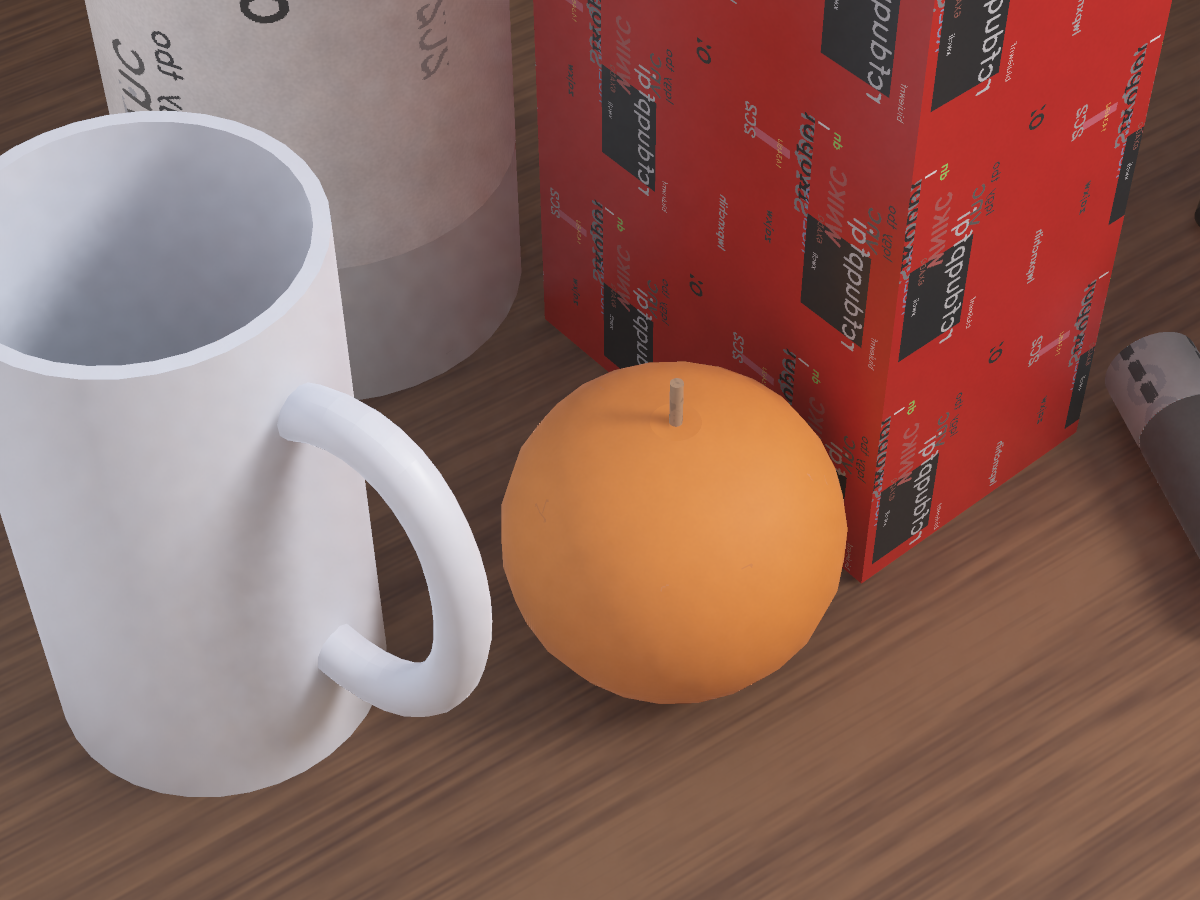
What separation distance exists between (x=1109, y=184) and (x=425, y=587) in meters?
0.160

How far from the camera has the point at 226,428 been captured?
35.1 centimetres

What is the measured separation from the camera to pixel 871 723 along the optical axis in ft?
1.412

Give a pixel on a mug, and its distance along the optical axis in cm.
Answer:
[206, 460], 35.4 cm

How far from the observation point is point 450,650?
0.372m

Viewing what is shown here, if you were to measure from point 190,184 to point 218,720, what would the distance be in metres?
0.098

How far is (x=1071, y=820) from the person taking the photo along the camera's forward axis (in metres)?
0.415

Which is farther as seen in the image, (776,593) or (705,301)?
(705,301)

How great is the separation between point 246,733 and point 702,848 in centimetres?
8.8

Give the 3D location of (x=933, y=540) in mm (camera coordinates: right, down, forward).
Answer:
(70, 19, 462)

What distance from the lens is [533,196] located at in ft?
1.765

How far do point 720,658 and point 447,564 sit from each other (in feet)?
0.220

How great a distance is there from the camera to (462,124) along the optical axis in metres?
0.454

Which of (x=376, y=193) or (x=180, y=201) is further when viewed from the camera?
(x=376, y=193)

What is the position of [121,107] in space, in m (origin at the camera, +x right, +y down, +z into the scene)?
(-0.099, -0.071, 0.452)

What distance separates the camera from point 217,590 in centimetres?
37.7

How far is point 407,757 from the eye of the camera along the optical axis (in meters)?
0.426

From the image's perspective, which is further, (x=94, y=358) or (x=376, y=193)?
(x=376, y=193)
